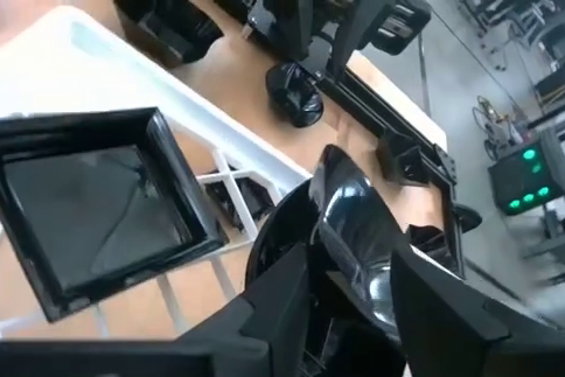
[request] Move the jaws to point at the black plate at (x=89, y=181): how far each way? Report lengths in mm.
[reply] 89 mm left; 20 mm up
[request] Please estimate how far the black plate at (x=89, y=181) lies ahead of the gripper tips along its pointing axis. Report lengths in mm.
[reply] About 30 mm
